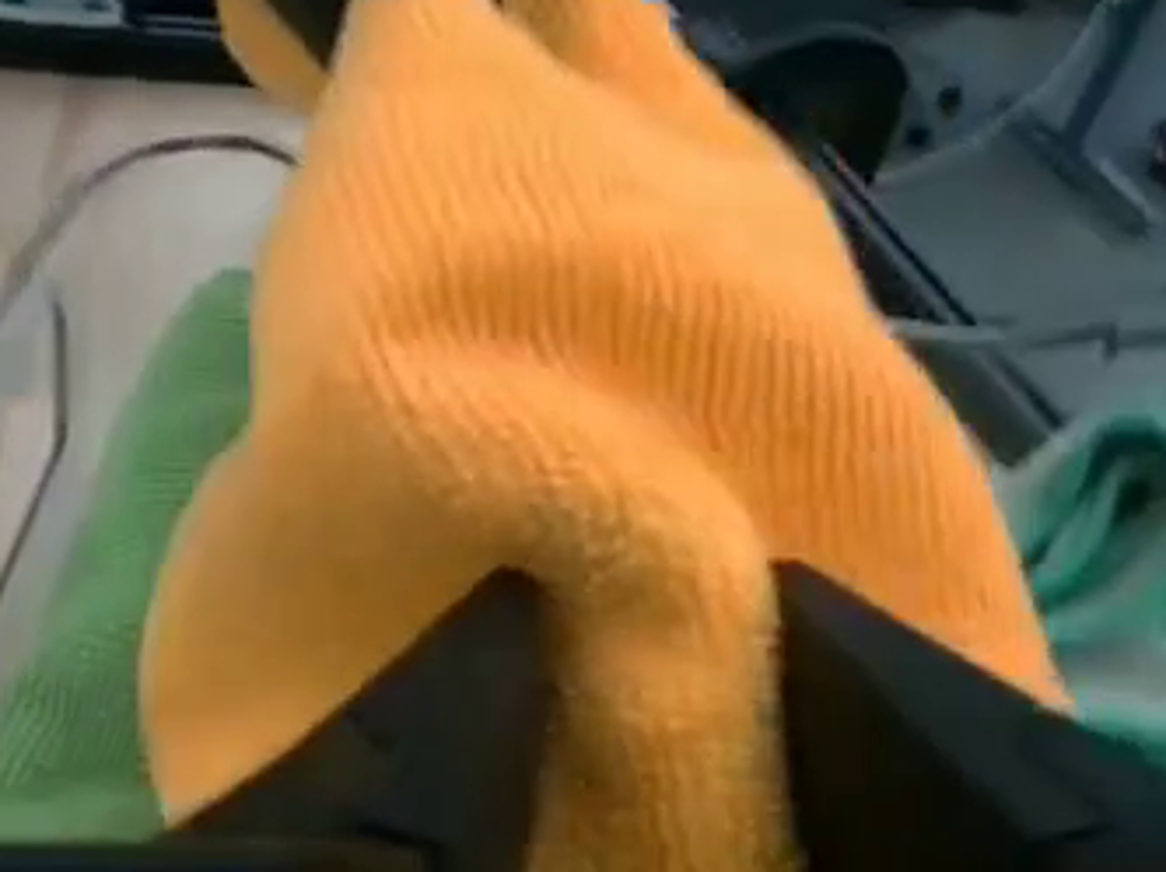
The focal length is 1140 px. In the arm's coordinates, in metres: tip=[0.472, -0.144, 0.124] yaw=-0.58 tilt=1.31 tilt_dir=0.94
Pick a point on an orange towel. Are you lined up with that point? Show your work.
Orange towel: at (593, 393)
Spot straight below the gripper: (645, 609)
Error right in the image ≈ -0.009 m
Error up in the image ≈ 0.007 m
Image right, in the arm's axes = (cos(yaw), sin(yaw)) = (cos(-0.58), sin(-0.58)) = (0.836, -0.548)
Image up, in the arm's axes = (-sin(yaw), cos(yaw)) = (0.548, 0.836)
Move = error right × image right + error up × image up = -0.009 × (0.836, -0.548) + 0.007 × (0.548, 0.836) = (-0.004, 0.011) m
New position = tip + move = (0.472, -0.144) + (-0.004, 0.011) = (0.468, -0.133) m
Length of the move = √((-0.004)² + 0.011²) = 0.012 m
Lined up (within 0.02 m)? 0.012 < 0.02, so yes
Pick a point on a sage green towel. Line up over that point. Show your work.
Sage green towel: at (64, 793)
Spot straight below the gripper: (645, 609)
Error right in the image ≈ -0.064 m
Error up in the image ≈ 0.014 m (measured in the arm's xy plane; from this camera angle, the point appears below the landing spot)
Image right, in the arm's axes = (cos(yaw), sin(yaw)) = (cos(-0.58), sin(-0.58)) = (0.836, -0.548)
Image up, in the arm's axes = (-sin(yaw), cos(yaw)) = (0.548, 0.836)
Move = error right × image right + error up × image up = -0.064 × (0.836, -0.548) + 0.014 × (0.548, 0.836) = (-0.046, 0.047) m
New position = tip + move = (0.472, -0.144) + (-0.046, 0.047) = (0.426, -0.097) m
Length of the move = √((-0.046)² + 0.047²) = 0.066 m
Lined up to begin with (within 0.02 m)? 0.066 ≥ 0.02, so no
